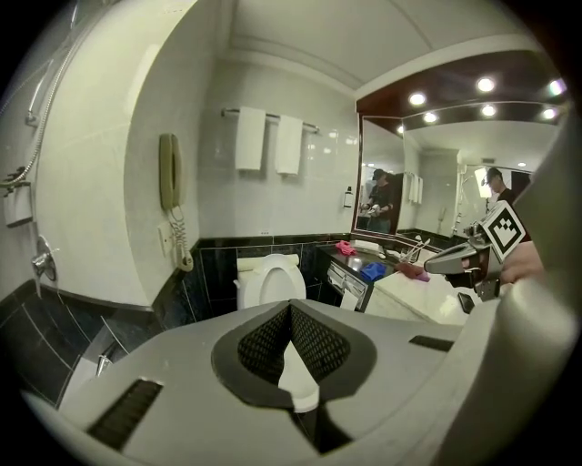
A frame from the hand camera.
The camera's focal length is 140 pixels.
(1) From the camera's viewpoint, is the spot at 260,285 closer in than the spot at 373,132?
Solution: yep
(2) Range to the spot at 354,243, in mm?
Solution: The camera sees the spot at 354,243 at a depth of 1032 millimeters.
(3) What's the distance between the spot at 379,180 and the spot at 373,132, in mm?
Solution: Taking depth into account, the spot at 379,180 and the spot at 373,132 are 459 millimeters apart.
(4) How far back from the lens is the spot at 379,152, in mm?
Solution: From the lens, the spot at 379,152 is about 991 millimeters away.
